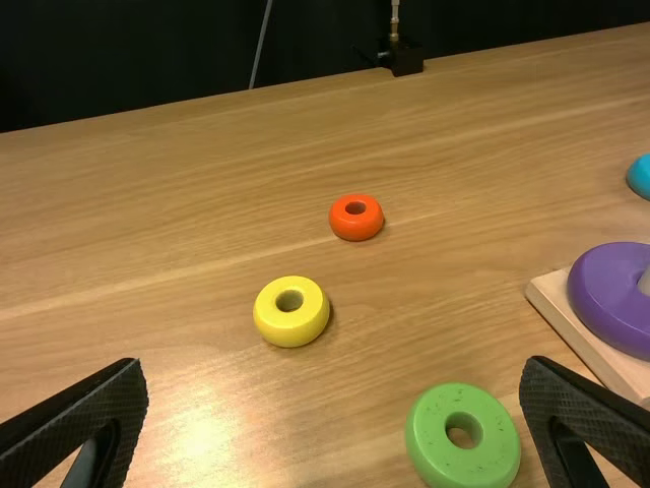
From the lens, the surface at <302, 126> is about 47 centimeters away.
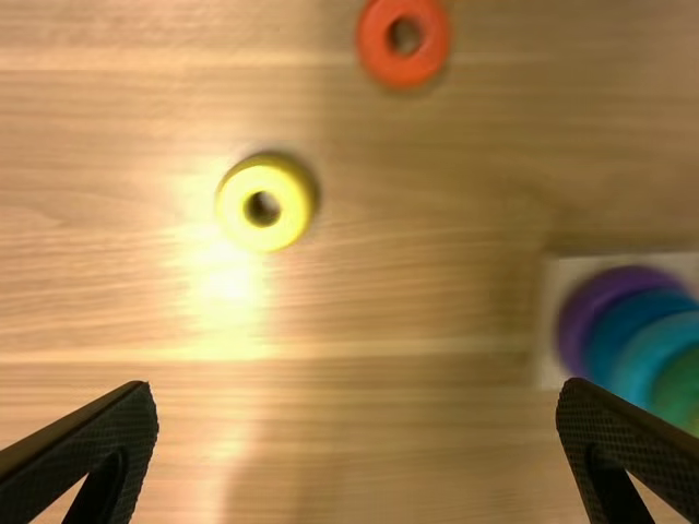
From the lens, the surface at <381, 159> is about 23 centimeters away.
